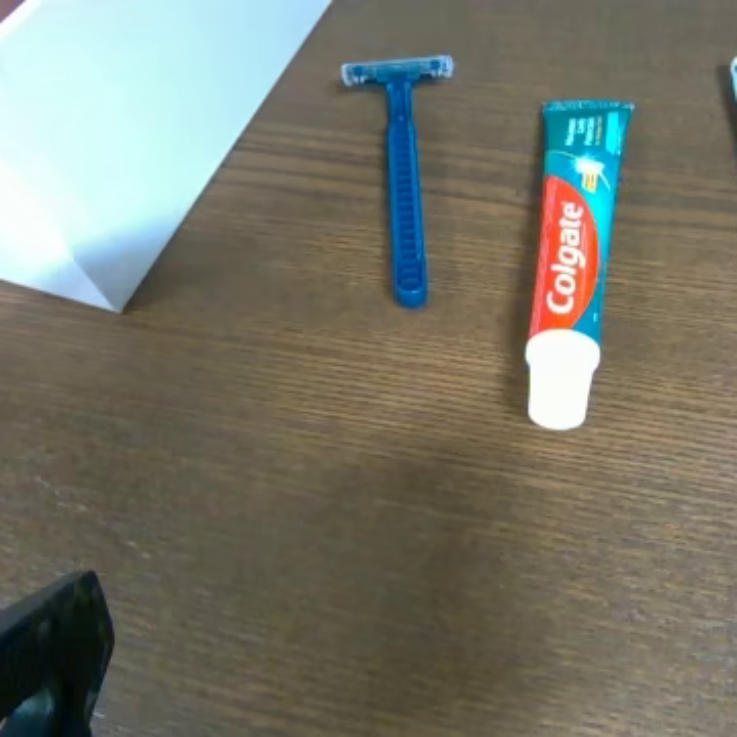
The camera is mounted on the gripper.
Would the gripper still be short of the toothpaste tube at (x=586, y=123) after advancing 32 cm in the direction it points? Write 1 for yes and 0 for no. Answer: 0
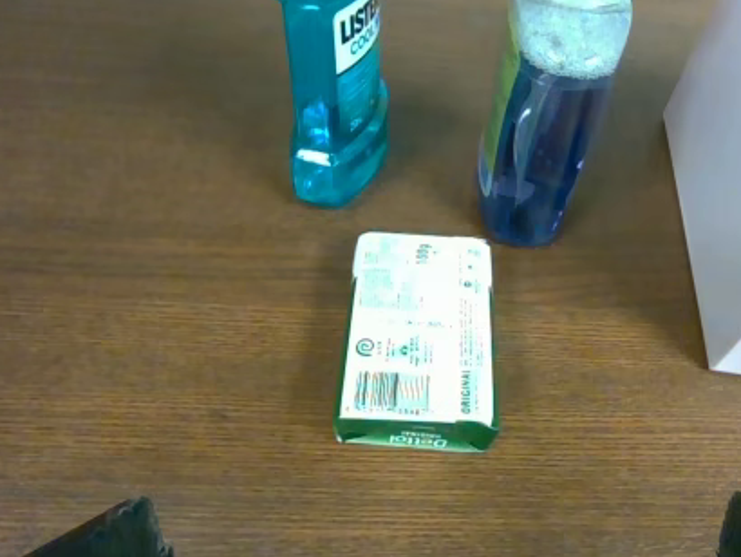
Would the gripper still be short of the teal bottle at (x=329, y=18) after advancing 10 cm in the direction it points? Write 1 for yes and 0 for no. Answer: 1
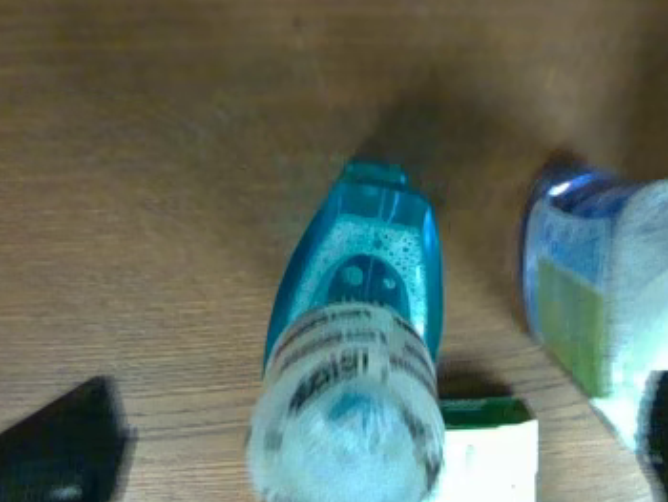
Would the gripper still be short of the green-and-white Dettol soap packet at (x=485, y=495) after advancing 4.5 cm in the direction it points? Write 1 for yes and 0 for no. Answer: 1
